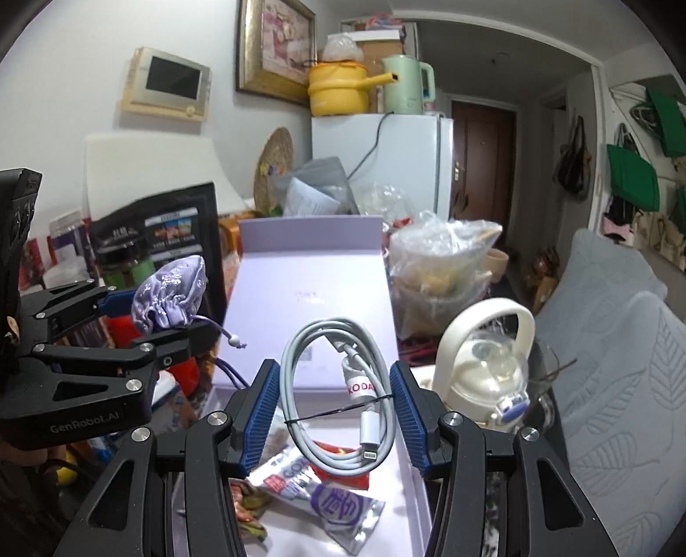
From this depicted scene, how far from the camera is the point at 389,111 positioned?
32.48 inches

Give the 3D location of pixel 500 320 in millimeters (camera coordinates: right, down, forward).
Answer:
(333, 84, 498)

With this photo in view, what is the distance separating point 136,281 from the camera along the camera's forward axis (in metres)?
0.24

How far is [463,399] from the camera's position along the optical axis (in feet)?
0.56

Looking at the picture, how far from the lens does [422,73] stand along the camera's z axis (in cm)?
77.5

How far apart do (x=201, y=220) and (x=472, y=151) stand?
12.206ft

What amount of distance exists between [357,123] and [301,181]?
46.8 centimetres

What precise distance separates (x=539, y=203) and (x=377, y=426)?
3.21m

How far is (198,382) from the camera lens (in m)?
0.34

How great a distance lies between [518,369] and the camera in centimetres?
16.9

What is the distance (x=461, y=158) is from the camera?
3.16 metres

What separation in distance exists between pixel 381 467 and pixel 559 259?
2.37 meters

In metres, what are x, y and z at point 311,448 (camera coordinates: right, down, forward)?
(-0.013, 0.070, 0.095)

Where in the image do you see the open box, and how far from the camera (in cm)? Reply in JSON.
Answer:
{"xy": [315, 275], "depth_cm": 38.7}

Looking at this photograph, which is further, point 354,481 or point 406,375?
point 354,481

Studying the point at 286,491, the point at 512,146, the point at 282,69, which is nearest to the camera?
the point at 286,491

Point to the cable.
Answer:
[336,390]

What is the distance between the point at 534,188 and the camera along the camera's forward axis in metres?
2.43

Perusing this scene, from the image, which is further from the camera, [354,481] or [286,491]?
[354,481]
